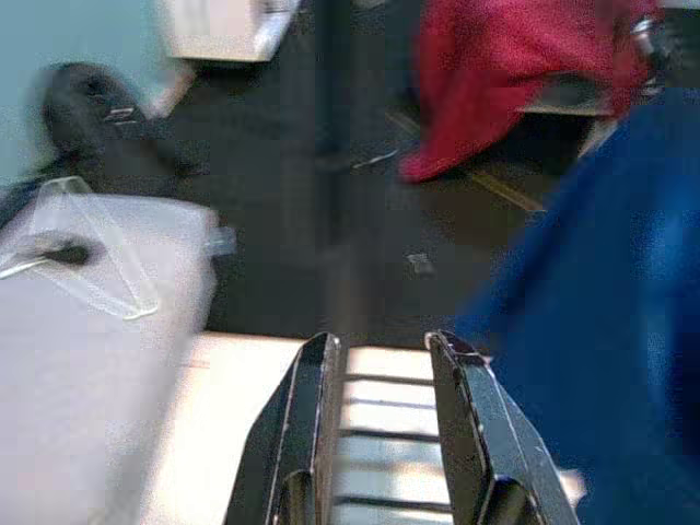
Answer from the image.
the point at x=139, y=326 depth (from camera) (mm): 653
closer to camera (the point at x=143, y=321 vs the point at x=492, y=447): point at x=492, y=447
the point at x=70, y=474 z-depth (mm): 518
camera depth of the point at x=301, y=499 (mm): 70
additional distance the point at x=121, y=123 beyond the point at x=483, y=426 (mm): 1112
